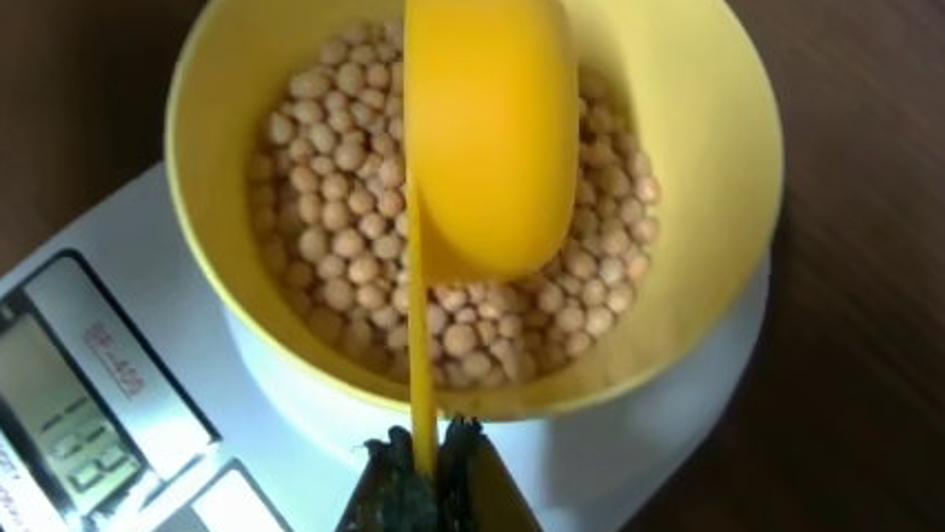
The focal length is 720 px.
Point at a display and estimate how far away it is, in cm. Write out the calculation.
Location: (92, 462)
Edge pixels: (27, 433), (87, 391)
Apparent size = √((87 - 27)² + (433 - 391)²) = 73 px
Real size ≈ 1.8 cm
Distance from the camera = focal length × real size / apparent size = 720 × 1.8 / 73 = 17.8 cm
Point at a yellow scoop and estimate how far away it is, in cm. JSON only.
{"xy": [491, 63], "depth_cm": 11.9}
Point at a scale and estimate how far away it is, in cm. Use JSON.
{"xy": [145, 466], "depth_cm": 17.6}
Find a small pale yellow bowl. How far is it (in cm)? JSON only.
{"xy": [657, 34], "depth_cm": 15.7}
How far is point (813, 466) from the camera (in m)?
0.20
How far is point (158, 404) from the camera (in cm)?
17.9
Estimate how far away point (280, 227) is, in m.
0.16
